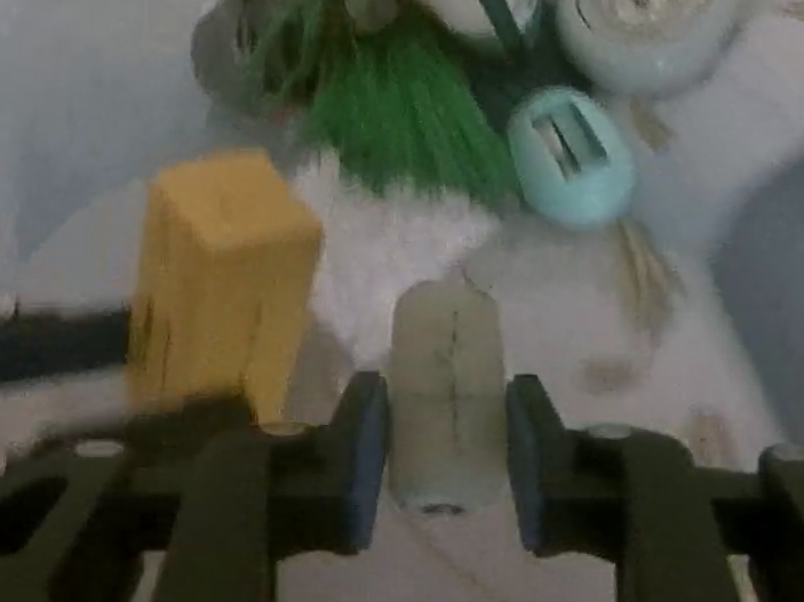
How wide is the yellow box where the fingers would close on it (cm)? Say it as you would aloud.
four centimetres

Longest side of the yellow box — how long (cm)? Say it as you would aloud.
six centimetres

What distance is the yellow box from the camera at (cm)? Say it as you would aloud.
seventeen centimetres

